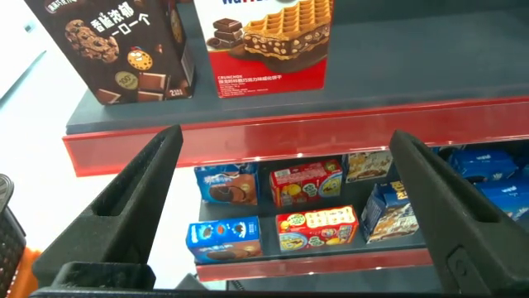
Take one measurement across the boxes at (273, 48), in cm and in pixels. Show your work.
Real size: about 8.5 cm
Opposite edges: (207, 48), (328, 48)
Apparent size = 328 - 207 = 121 px
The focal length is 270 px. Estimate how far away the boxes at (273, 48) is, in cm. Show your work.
Distance from the camera = focal length * real size / apparent size = 270 * 8.5 / 121 = 19.0 cm
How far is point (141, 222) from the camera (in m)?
0.087
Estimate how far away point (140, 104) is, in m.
0.220
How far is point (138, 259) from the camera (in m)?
0.085
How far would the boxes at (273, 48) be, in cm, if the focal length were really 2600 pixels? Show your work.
Distance from the camera = focal length * real size / apparent size = 2600 * 8.5 / 121 = 182.6 cm
